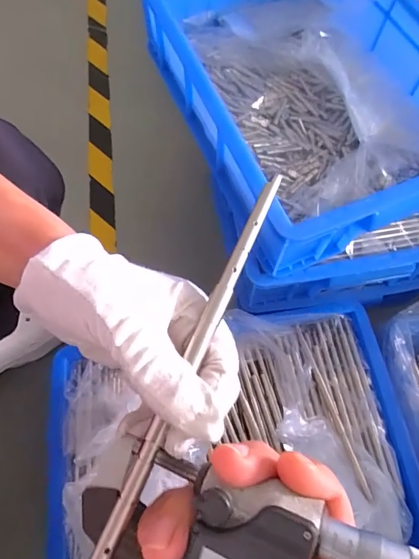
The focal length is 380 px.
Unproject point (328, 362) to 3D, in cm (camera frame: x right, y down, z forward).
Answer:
(15.7, 10.7, 49.0)

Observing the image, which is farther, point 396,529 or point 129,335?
point 396,529

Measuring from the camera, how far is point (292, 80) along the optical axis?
1.607 ft

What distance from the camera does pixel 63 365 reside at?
1.595ft

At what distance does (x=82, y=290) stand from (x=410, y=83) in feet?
1.614

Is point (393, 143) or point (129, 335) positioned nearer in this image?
point (129, 335)

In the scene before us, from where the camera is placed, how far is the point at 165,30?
1.403ft

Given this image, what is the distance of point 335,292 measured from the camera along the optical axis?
0.514 metres

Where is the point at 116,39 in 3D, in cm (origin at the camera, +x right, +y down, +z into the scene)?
(-23.8, -62.3, 99.7)

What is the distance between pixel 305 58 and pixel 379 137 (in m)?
0.153

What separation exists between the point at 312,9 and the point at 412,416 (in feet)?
1.759

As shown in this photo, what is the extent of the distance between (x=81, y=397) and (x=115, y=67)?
0.937m

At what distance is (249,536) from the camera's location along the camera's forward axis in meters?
0.131

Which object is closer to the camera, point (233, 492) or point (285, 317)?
point (233, 492)

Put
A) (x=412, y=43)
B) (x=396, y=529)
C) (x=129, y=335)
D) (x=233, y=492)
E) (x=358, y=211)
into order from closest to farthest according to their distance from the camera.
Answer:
(x=233, y=492), (x=129, y=335), (x=358, y=211), (x=396, y=529), (x=412, y=43)

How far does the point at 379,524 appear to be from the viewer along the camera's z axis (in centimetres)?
39.9

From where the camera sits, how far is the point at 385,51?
47.7 cm

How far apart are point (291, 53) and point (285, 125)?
0.101 m

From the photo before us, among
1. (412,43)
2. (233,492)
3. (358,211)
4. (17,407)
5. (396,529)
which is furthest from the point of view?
(17,407)

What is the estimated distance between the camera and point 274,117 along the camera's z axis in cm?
46.9

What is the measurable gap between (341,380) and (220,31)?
478 mm

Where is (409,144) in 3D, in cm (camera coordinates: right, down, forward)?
(23.5, -15.8, 42.7)

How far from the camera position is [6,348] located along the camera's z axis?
521mm
